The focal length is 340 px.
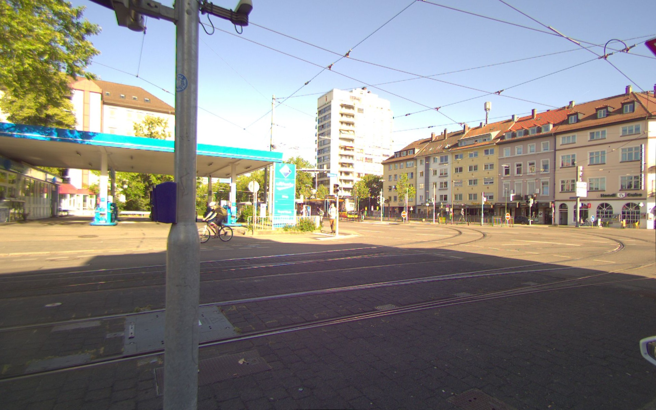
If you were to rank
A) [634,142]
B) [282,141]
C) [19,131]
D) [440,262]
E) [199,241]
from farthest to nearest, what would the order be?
[634,142]
[282,141]
[19,131]
[199,241]
[440,262]

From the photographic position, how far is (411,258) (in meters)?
9.19

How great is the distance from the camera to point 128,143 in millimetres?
19452

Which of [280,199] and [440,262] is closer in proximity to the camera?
[440,262]

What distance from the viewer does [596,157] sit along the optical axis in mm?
49890

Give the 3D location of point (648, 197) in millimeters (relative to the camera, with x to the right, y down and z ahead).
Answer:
(42368, -1257, 44729)

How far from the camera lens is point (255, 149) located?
23249 millimetres

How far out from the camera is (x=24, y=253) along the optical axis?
418 inches

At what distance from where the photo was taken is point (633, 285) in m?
6.44

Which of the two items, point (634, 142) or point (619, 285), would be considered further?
point (634, 142)

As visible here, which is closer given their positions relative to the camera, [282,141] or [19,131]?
[19,131]

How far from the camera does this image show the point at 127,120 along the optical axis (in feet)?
180

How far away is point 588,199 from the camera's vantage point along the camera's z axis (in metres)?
50.5

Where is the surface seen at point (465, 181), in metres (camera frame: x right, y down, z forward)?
(27.74, -5.15, 69.34)

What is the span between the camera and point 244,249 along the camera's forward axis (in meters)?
11.1

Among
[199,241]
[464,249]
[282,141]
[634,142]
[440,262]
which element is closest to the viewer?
[440,262]

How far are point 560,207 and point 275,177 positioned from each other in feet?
175

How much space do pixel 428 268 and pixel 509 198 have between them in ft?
200

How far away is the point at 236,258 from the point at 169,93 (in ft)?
24.5

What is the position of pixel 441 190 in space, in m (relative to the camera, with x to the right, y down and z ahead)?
(24.60, -3.64, 74.66)

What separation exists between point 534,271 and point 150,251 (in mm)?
10689

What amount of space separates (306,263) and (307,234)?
9878 mm

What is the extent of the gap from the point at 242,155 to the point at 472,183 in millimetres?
56860
